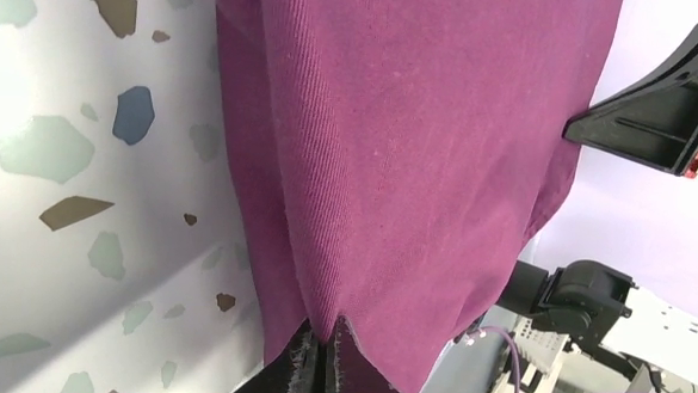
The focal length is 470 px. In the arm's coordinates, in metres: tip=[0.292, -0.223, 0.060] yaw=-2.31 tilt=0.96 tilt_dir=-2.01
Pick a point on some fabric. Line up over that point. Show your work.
Fabric: pixel (402, 88)
Going straight down, the gripper lands at: (218, 262)
Error right in the image: about 0.037 m
Error up in the image: about 0.065 m
Image right, in the arm's axes = (cos(yaw), sin(yaw)) = (cos(-2.31), sin(-2.31)) = (-0.674, -0.739)
Image up, in the arm's axes = (-sin(yaw), cos(yaw)) = (0.739, -0.674)
Move = error right * image right + error up * image up = 0.037 * (-0.674, -0.739) + 0.065 * (0.739, -0.674) = (0.023, -0.071) m
Target = tip + move = (0.292, -0.223) + (0.023, -0.071) = (0.315, -0.294) m
Length of the move = sqrt(0.023^2 + (-0.071)^2) = 0.075 m
Lined up to begin with (within 0.02 m)? 0.075 >= 0.02, so no
